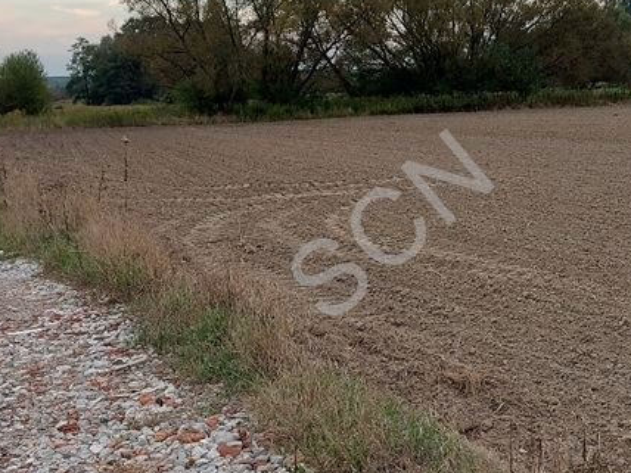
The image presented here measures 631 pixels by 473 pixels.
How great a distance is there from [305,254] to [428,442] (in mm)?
8013

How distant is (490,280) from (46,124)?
49.6 m

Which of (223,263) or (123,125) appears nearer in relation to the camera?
(223,263)

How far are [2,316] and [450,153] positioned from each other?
68.9 ft

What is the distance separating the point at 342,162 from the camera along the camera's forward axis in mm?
26820

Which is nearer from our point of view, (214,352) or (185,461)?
(185,461)

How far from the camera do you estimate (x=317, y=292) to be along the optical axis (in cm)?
1054

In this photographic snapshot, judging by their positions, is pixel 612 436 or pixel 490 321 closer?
pixel 612 436

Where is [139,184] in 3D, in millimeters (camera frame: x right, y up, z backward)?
(-4519, 1354, -23498)

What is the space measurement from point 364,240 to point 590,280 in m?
4.49

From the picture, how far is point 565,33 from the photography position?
58137 millimetres

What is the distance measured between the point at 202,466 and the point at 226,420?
0.72 metres

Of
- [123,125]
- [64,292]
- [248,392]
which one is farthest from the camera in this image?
[123,125]

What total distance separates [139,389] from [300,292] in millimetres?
3734

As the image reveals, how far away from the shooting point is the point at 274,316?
756cm

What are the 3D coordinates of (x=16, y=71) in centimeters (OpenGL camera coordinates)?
(-2105, 1178, -6496)

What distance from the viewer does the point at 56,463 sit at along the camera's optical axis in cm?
575

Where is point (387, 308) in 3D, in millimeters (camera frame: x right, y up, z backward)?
(783, -773, -9522)

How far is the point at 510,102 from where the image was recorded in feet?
185

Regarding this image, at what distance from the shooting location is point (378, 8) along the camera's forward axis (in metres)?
55.4

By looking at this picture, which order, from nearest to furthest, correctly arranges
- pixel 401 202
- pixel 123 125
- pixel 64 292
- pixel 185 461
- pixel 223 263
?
1. pixel 185 461
2. pixel 64 292
3. pixel 223 263
4. pixel 401 202
5. pixel 123 125

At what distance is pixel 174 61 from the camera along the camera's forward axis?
180ft

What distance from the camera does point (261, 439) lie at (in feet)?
19.0
